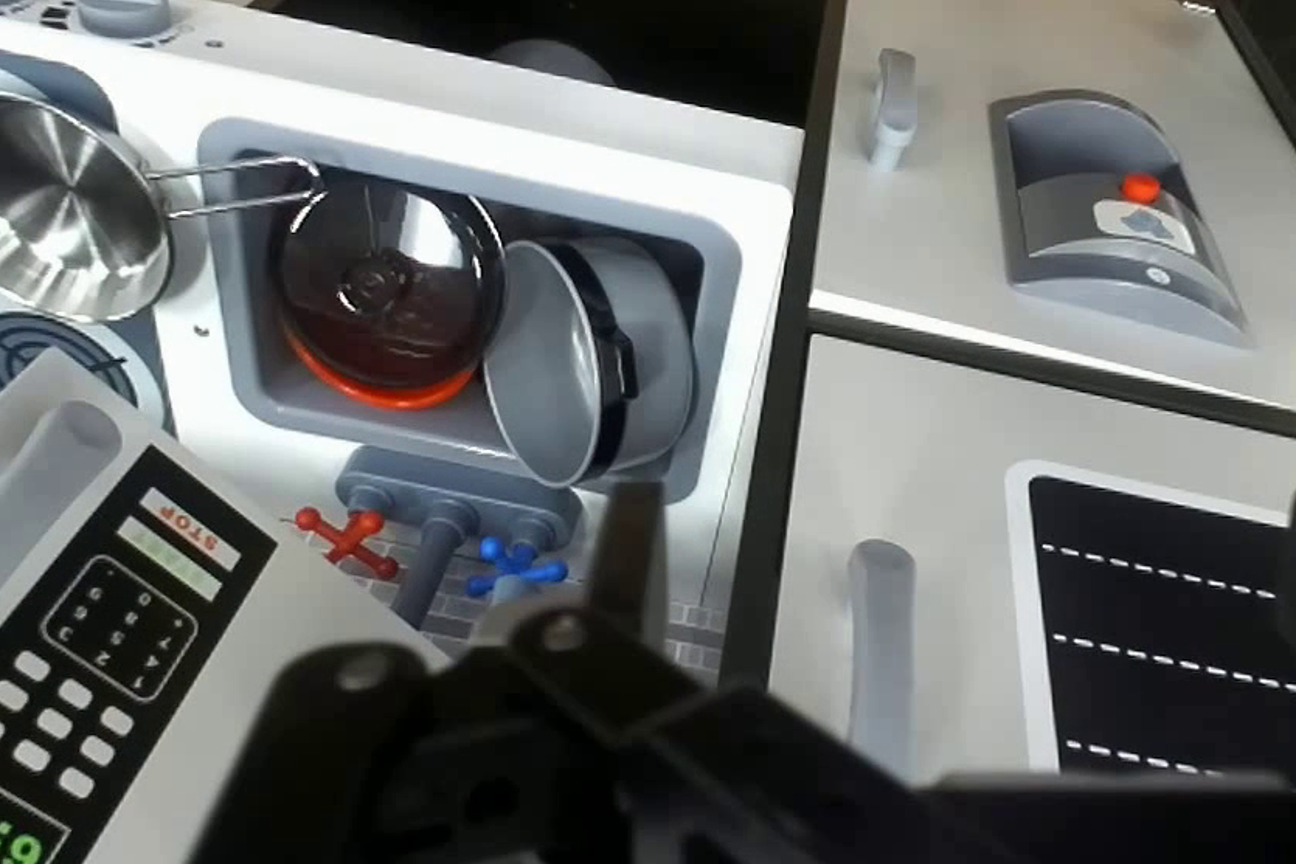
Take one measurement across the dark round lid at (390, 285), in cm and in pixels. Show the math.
Real span: about 11.2 cm
Edge pixels: (276, 267), (500, 304)
Span in the image = sqrt((500 - 276)^2 + (304 - 267)^2) = 227 px
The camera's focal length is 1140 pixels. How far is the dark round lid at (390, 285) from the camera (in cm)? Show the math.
Depth = focal length * real span / span in the image = 1140 * 11.2 / 227 = 56.2 cm
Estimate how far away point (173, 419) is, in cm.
63.2
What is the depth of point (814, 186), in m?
0.526
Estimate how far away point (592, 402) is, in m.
0.533
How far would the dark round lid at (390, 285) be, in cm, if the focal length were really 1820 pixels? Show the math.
Depth = focal length * real span / span in the image = 1820 * 11.2 / 227 = 89.8 cm
